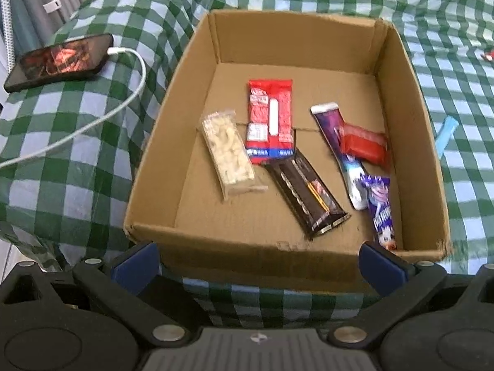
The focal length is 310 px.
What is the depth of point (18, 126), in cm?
25.9
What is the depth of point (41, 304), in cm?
5.8
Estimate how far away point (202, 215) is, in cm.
34.5
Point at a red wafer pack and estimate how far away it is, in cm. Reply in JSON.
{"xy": [270, 96], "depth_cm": 41.9}
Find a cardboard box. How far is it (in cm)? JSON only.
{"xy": [353, 63], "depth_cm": 44.8}
